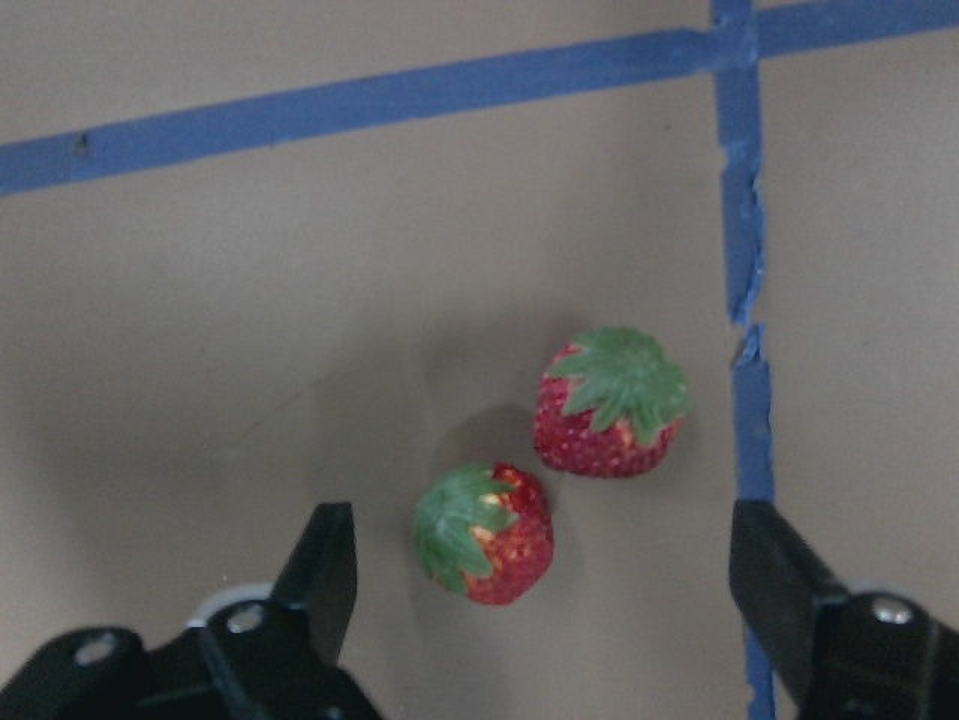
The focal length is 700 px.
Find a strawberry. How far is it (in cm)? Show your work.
Position in the image: (484, 525)
Opposite edges: (483, 464), (483, 602)
Apparent size = 602 − 464 = 138 px
Real size ≈ 2.9 cm
Distance from the camera = focal length × real size / apparent size = 700 × 2.9 / 138 = 14.7 cm
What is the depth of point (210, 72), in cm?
14.2
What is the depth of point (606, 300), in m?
0.163
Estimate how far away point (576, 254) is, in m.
0.159
